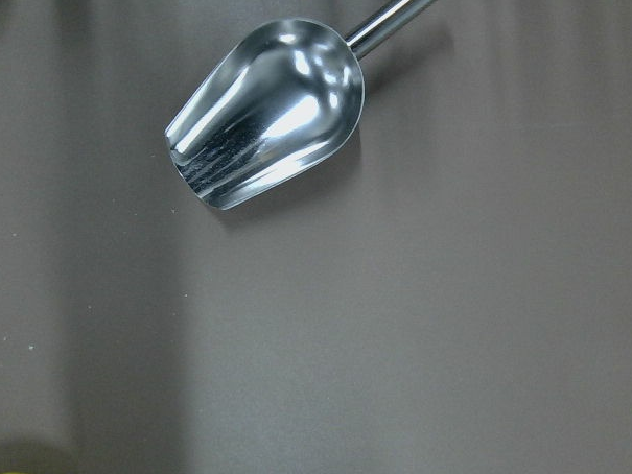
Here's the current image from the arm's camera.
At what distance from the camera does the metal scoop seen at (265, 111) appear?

The image puts the metal scoop seen at (265, 111) at a depth of 33.4 cm.

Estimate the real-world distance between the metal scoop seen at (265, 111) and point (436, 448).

The metal scoop seen at (265, 111) and point (436, 448) sit about 28.5 cm from each other.

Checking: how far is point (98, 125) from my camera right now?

The camera sees point (98, 125) at a depth of 35.1 cm.

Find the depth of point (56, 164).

The camera sees point (56, 164) at a depth of 34.9 cm.

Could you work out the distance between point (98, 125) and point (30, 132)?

The direct distance between point (98, 125) and point (30, 132) works out to 4.9 cm.

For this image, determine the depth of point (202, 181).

In camera coordinates, point (202, 181) has a depth of 34.7 cm.

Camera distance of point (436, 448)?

In this image, the depth of point (436, 448) is roughly 37.6 cm.

